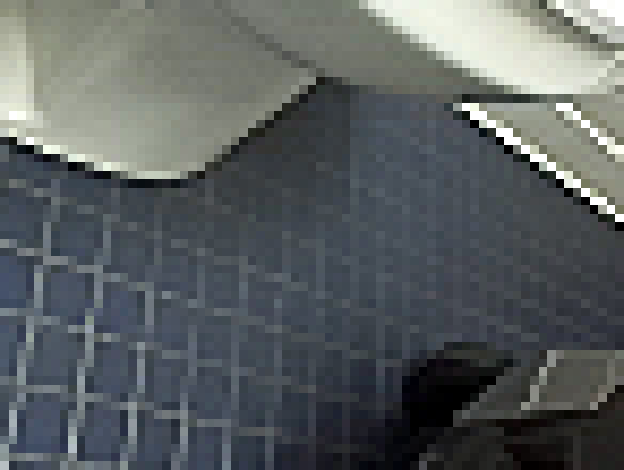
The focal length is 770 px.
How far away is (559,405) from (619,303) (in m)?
0.680

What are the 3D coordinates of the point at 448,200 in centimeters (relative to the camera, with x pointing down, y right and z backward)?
(-4.6, 18.4, -103.7)

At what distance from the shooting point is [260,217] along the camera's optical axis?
2.633 ft

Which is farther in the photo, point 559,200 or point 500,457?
point 559,200

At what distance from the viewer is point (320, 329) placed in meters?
0.814

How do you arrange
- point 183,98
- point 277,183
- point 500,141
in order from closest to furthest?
point 183,98 < point 277,183 < point 500,141

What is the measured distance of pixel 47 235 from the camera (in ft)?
2.100

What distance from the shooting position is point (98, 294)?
0.656m

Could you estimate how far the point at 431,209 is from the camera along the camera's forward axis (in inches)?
39.57

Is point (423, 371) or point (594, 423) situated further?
point (423, 371)

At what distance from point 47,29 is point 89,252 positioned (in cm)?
18.8

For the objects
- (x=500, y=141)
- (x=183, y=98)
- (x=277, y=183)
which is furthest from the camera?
(x=500, y=141)

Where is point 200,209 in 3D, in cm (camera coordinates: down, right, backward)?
(-2.5, -11.0, -75.6)

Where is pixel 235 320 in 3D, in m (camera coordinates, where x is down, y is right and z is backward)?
(0.083, -0.075, -0.745)

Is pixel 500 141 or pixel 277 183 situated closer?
pixel 277 183

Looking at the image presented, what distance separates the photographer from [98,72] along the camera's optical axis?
0.588 m

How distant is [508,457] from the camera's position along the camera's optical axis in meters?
0.634

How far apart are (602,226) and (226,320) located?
0.832 m

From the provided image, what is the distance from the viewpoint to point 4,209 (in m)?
0.623

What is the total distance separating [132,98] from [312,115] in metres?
0.333

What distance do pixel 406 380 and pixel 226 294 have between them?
25.6 cm

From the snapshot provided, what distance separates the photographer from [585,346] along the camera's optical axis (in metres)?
1.169

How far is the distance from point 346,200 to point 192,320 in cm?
26.9
